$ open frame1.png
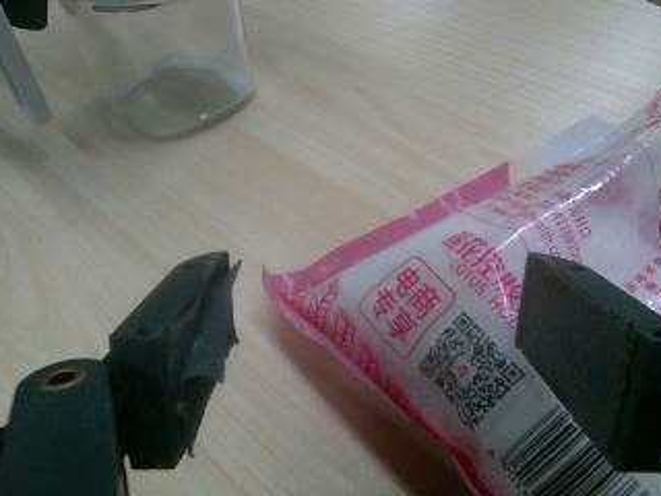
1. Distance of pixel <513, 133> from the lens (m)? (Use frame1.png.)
0.235
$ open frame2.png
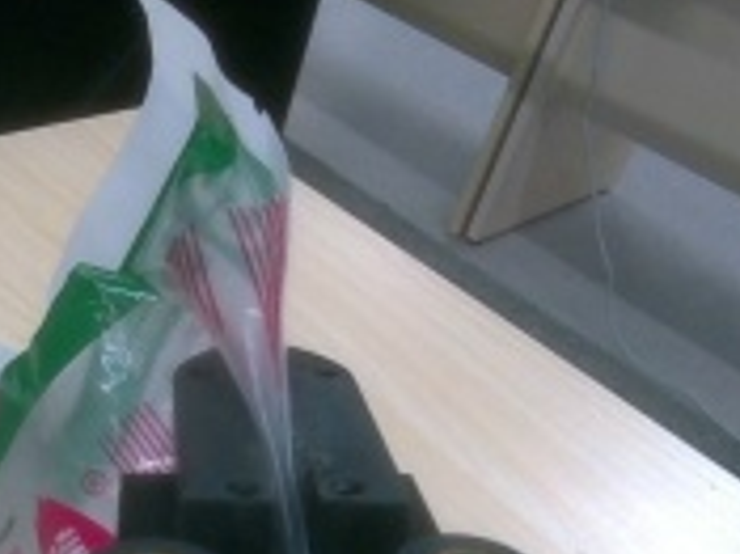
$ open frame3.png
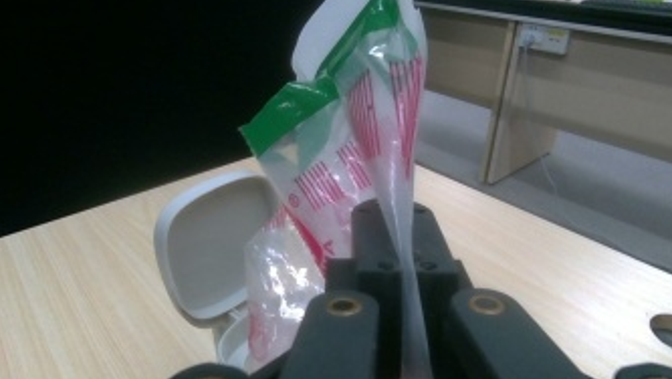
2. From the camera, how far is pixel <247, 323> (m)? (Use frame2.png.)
0.102
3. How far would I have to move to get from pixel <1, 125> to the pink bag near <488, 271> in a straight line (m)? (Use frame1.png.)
0.263
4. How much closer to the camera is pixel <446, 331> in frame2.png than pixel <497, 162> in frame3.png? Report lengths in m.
1.345
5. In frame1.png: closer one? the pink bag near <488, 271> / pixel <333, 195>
pink bag near <488, 271>
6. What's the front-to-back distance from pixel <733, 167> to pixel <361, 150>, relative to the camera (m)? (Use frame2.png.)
0.531
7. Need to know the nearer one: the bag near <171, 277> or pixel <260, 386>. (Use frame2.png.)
pixel <260, 386>
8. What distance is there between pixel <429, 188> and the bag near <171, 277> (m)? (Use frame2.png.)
2.014
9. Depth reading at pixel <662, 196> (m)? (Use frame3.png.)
1.877
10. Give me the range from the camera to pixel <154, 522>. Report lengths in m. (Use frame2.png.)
0.082
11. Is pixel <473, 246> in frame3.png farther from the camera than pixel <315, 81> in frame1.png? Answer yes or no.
yes
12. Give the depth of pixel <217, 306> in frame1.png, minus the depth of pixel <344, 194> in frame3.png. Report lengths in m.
-0.052
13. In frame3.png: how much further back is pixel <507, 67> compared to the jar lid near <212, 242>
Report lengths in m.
1.414
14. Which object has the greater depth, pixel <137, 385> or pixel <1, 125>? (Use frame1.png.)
pixel <1, 125>
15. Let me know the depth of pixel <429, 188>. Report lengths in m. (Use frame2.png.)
2.119
